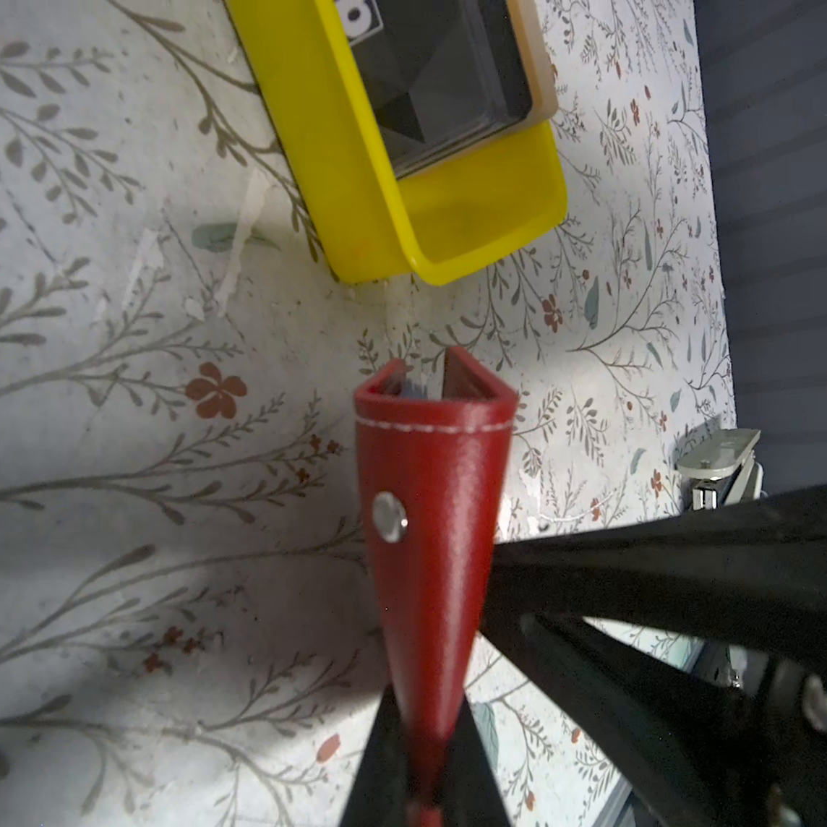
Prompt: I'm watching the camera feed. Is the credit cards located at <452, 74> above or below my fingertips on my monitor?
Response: Above.

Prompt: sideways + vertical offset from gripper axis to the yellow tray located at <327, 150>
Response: Left 2.2 cm, then up 9.2 cm.

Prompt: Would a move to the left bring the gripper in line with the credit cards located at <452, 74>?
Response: No.

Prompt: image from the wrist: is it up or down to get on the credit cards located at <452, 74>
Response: Up.

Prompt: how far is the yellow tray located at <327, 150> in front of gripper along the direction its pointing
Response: 8.0 cm.

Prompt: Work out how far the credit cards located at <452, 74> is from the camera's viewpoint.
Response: 12.8 cm.

